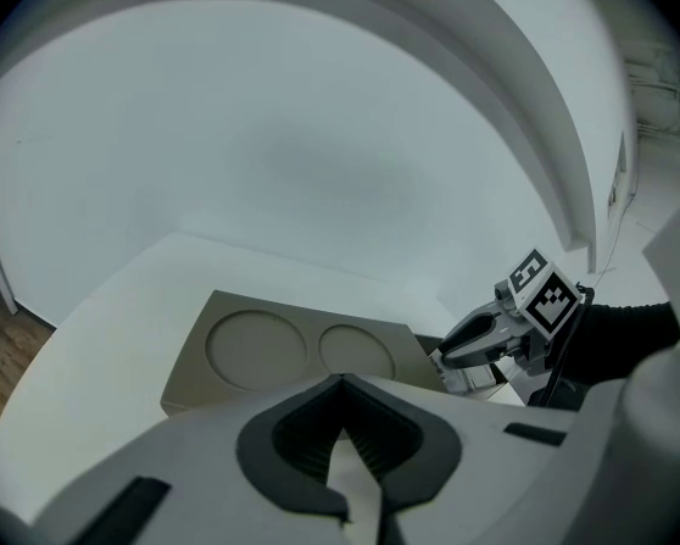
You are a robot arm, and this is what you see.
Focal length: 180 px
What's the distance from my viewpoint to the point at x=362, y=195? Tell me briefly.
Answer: Maybe 16.2 in.
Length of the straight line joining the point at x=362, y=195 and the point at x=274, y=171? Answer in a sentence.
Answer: That's roughly 7.9 in.
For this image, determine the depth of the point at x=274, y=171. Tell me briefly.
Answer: Depth: 13.8 in.
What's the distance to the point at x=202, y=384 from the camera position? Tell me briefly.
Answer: Close to 3.5 in.
